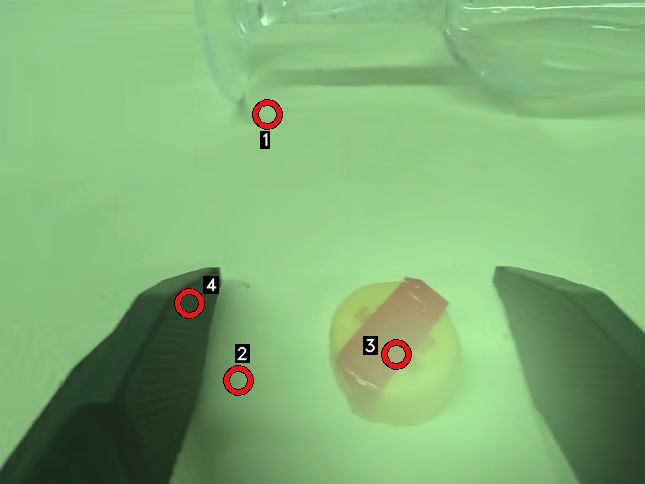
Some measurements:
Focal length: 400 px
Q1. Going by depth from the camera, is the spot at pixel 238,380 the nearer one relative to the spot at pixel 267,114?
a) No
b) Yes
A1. b)

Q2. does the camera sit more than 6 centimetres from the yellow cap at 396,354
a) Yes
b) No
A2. a)

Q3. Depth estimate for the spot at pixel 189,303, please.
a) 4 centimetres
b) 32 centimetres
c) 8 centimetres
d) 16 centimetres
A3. c)

